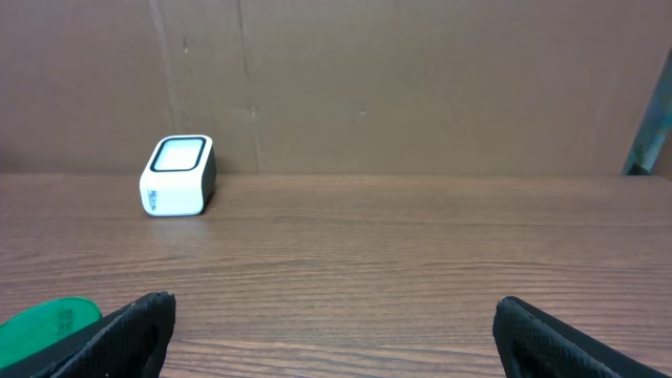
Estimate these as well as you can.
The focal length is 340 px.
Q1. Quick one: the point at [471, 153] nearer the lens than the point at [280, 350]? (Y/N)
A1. N

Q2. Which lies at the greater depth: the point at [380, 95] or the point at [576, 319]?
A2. the point at [380, 95]

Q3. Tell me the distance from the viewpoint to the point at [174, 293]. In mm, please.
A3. 360 mm

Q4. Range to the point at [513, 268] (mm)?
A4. 388 mm

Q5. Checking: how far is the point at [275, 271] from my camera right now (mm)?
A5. 390 mm

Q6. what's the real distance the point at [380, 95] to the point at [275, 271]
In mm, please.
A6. 341 mm

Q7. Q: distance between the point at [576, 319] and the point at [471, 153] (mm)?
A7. 340 mm

